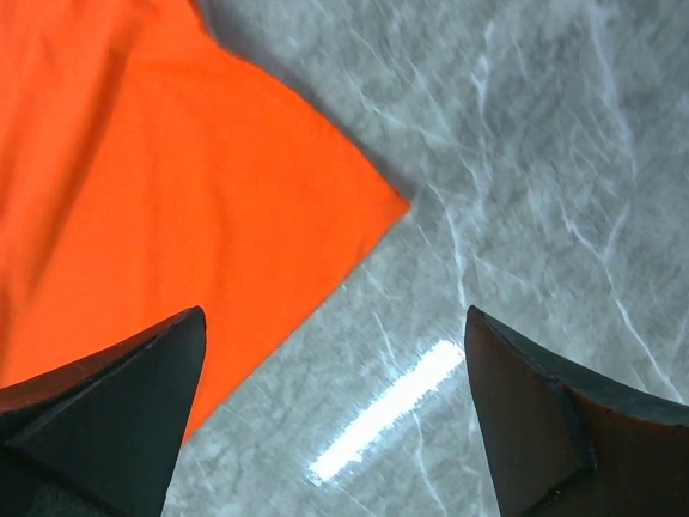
Question: In this picture, how far from the camera is the surface at (77, 474)?
Answer: 8.1 cm

Question: Of the surface at (534, 515) and the surface at (361, 426), which has the smaller depth?
Answer: The surface at (534, 515)

Question: Work out how far the surface at (603, 415) is from the camera's viewpoint.
Answer: 6.8 cm

Question: How far back from the lens is the surface at (59, 72)?
Answer: 27.9 cm

Question: Tell me the depth offset from the surface at (196, 200) to the surface at (195, 468).
Answer: 4.7 cm

